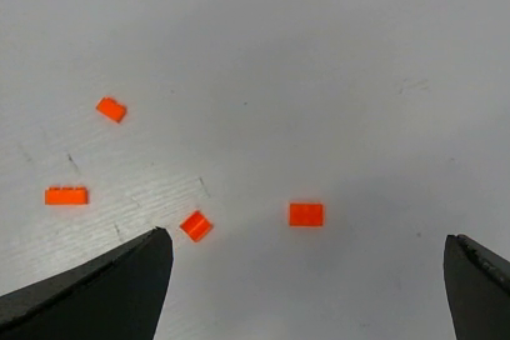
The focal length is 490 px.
Turning the picture a quarter turn clockwise, is the small orange brick at (198, 224) then below or above the orange lego at (56, 195)? Below.
If a reach ended at the small orange brick at (198, 224) instead of the orange lego at (56, 195), which way must the arm go to fix it, right or left? Left.
